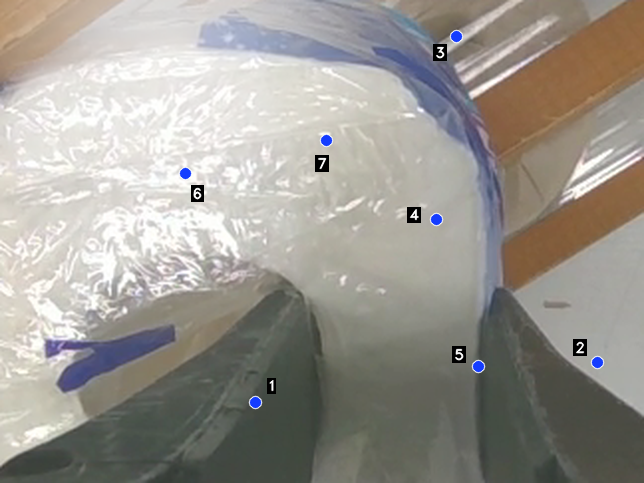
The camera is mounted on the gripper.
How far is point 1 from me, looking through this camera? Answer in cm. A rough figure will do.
10 centimeters
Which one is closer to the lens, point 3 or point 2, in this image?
point 3
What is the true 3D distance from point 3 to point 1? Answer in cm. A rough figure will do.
19 centimeters
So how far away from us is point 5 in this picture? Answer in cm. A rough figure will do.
13 centimeters
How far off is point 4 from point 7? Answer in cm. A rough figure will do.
2 centimeters
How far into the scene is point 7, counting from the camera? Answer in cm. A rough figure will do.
13 centimeters
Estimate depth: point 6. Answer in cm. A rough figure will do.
13 centimeters
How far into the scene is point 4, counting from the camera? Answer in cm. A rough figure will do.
13 centimeters
